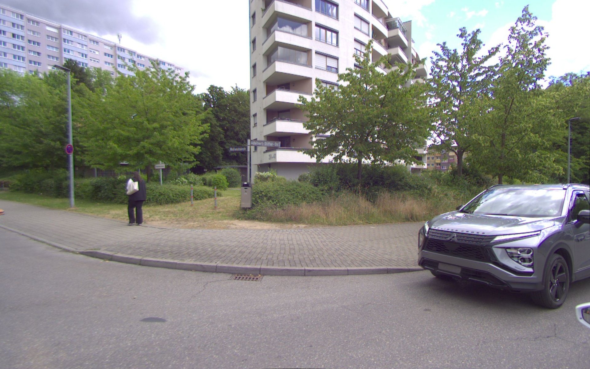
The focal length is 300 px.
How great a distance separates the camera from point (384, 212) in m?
11.8

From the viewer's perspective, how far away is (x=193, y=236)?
24.2 feet

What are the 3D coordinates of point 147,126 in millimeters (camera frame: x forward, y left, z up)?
(14382, 7099, 2742)

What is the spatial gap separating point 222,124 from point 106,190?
46.1m

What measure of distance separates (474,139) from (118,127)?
1539 cm

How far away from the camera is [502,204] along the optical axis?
21.3 feet

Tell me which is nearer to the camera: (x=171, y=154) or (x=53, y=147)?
(x=171, y=154)

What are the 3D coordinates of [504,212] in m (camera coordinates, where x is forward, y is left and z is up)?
(5.13, -3.51, -0.43)

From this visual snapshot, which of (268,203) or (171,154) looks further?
(171,154)

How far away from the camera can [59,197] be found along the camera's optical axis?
19307 millimetres

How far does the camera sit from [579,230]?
445 cm

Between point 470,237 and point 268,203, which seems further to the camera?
point 268,203

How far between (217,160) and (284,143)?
27.0m

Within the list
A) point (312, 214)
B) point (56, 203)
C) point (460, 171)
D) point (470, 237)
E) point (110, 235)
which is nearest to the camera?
point (470, 237)

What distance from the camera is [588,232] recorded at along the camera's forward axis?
459 centimetres

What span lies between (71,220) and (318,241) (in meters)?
8.69

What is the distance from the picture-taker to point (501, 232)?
14.0 feet

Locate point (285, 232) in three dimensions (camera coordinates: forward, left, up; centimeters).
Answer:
(823, 31, -121)

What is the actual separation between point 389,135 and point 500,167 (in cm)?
405

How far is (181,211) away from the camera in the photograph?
1180 cm

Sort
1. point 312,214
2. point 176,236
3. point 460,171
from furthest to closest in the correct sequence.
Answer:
1. point 460,171
2. point 312,214
3. point 176,236

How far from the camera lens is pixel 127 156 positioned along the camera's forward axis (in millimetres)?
14719

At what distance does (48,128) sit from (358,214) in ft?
64.7
